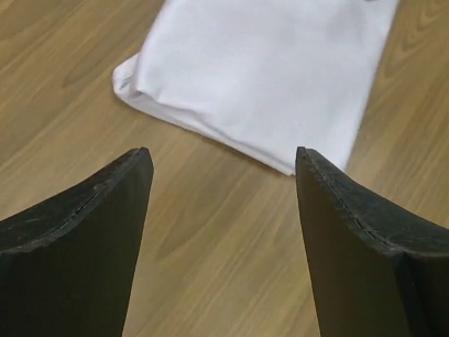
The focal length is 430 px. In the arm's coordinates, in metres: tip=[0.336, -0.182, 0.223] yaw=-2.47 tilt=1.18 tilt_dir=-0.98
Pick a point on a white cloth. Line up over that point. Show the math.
White cloth: at (256, 58)
Spot straight below the gripper: (185, 199)
Offset right in the picture ≈ 0.059 m
Offset up in the picture ≈ 0.123 m
Picture right, in the arm's axes = (cos(yaw), sin(yaw)) = (cos(-2.47), sin(-2.47)) = (-0.783, -0.622)
Picture up, in the arm's axes = (-sin(yaw), cos(yaw)) = (0.622, -0.783)
Move = offset right × picture right + offset up × picture up = 0.059 × (-0.783, -0.622) + 0.123 × (0.622, -0.783) = (0.030, -0.133) m
Goal = tip + move = (0.336, -0.182) + (0.030, -0.133) = (0.366, -0.315) m
Length of the move = √(0.030² + (-0.133)²) = 0.136 m
Lined up already (within 0.02 m)? 0.136 ≥ 0.02, so no
